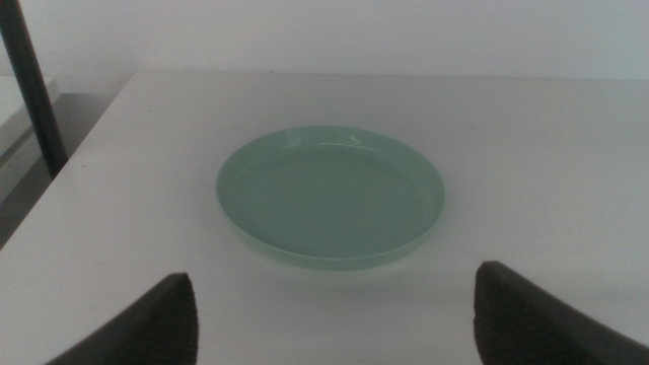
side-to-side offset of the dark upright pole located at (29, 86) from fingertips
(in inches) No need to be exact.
left 9 inches
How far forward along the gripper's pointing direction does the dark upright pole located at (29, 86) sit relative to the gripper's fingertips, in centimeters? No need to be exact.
roughly 27 centimeters
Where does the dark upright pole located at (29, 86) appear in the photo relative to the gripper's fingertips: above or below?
above
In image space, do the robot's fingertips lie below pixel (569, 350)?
no
